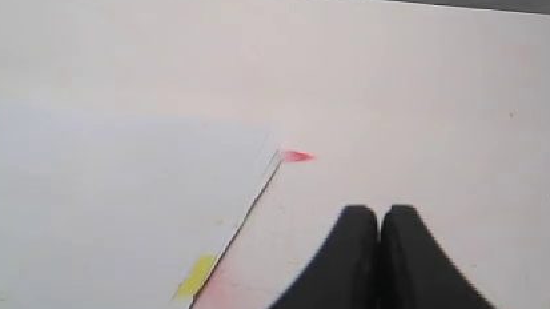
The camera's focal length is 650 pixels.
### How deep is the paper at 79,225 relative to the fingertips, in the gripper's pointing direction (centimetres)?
24

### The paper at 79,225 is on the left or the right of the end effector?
left

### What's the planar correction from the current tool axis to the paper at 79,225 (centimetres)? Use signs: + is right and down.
(-17, 13)

